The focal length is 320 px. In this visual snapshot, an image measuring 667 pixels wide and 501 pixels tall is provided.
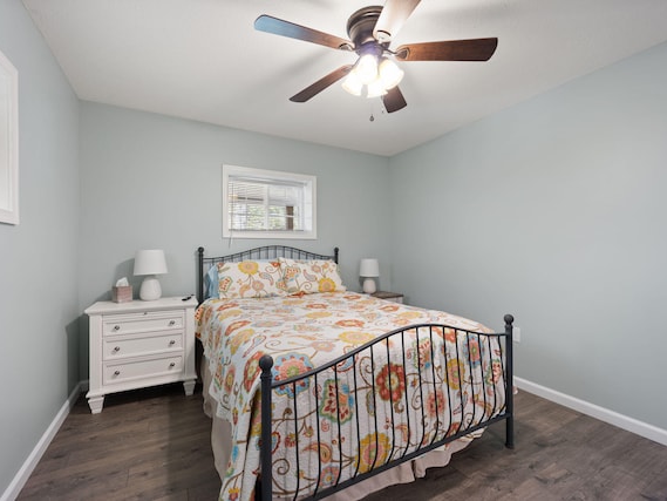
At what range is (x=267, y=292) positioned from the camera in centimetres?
305

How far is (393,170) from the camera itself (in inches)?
174

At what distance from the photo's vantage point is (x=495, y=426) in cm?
221

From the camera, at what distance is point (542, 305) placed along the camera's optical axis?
8.86 ft

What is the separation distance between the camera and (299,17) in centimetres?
182

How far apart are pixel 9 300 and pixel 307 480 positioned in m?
1.65

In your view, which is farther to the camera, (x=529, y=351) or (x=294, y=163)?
(x=294, y=163)

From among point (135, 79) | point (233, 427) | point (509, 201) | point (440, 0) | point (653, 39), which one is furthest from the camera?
point (509, 201)

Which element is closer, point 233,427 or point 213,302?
point 233,427

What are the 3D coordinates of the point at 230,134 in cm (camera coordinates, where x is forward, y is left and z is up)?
(340, 111, 124)

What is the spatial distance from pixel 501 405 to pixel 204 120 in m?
3.49

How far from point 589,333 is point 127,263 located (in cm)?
391

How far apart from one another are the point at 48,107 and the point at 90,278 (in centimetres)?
143

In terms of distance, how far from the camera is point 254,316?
219 cm

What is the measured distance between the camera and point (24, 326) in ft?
5.54

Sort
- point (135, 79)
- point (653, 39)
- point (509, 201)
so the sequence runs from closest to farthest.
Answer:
point (653, 39), point (135, 79), point (509, 201)

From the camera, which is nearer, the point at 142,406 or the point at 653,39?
the point at 653,39

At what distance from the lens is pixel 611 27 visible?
1.92 m

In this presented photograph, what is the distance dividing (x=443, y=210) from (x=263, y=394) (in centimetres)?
305

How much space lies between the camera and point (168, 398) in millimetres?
2643

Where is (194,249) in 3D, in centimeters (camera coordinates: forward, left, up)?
(322, 142, 1)

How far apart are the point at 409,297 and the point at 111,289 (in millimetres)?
3239

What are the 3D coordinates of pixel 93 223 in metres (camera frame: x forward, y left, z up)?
(2.82, 2.14, 0.24)
